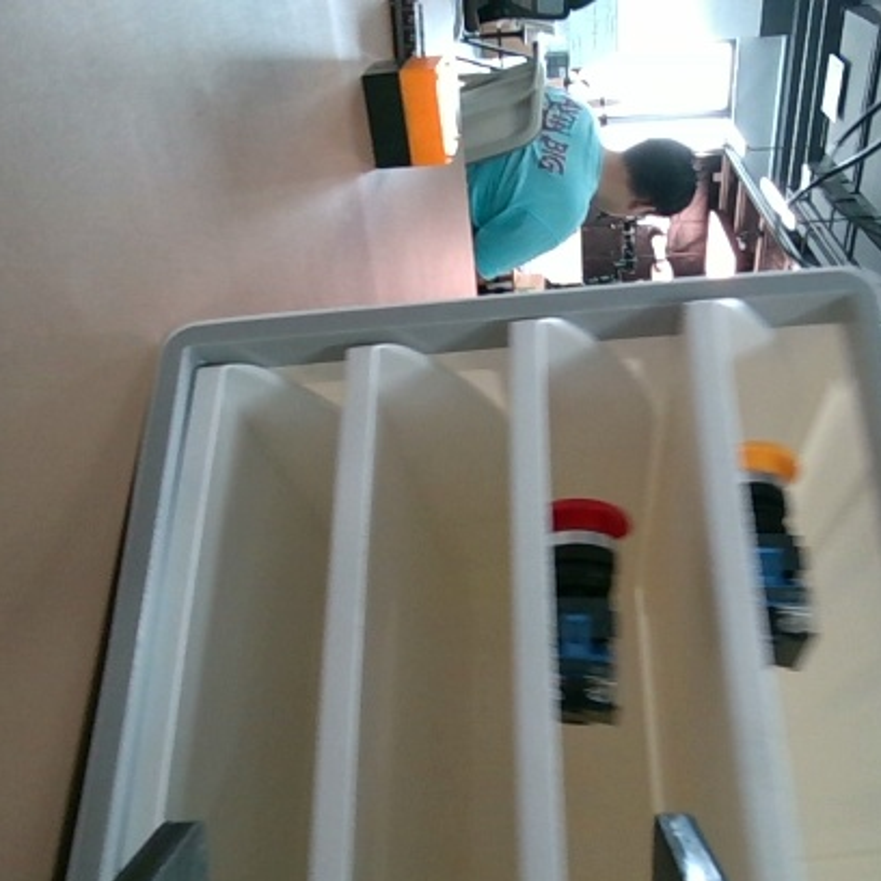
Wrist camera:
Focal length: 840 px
[request] Spin the picture a full turn in its own plane. Which side of the orange-capped button @ column 778, row 566 is the red-capped button @ column 584, row 610 on then, left or right?
[reply] Left.
[request] Along the image's horizontal, which way should someone push the orange-capped button @ column 778, row 566 to move it toward the red-capped button @ column 584, row 610, left or right?
[reply] Left.
